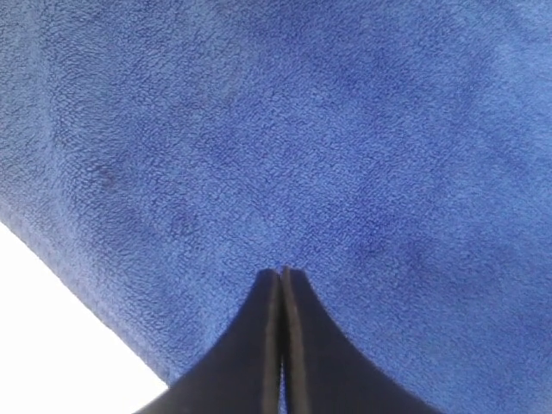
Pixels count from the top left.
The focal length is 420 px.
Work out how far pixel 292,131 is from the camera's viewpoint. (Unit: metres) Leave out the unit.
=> 0.147
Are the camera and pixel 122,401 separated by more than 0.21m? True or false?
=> False.
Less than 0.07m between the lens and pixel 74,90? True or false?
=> False.
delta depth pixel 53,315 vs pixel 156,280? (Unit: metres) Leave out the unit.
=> 0.030
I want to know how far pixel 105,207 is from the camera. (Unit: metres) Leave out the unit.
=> 0.140
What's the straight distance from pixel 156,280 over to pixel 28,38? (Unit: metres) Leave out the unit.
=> 0.093
